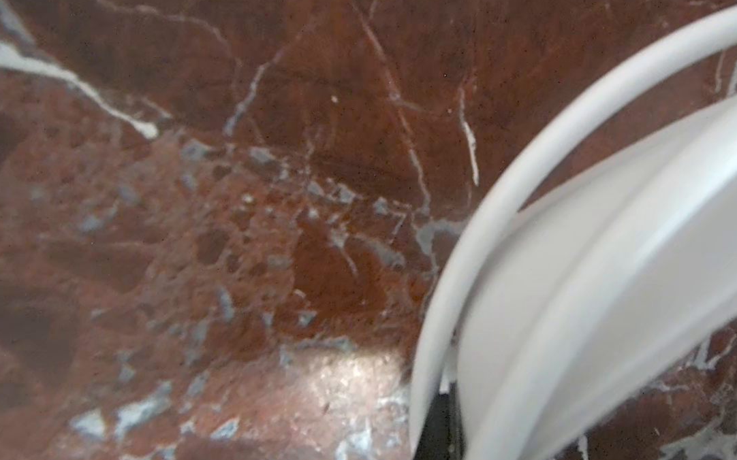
Along the optical axis, the spot at pixel column 731, row 399 is offset behind the spot at pixel column 39, row 72 by 4 centimetres.
Measured from the camera, the spot at pixel column 378, row 177 is 10 centimetres away.
Between the spot at pixel column 661, row 397 and the spot at pixel column 488, row 124, the lens is nearest to the spot at pixel column 488, row 124.
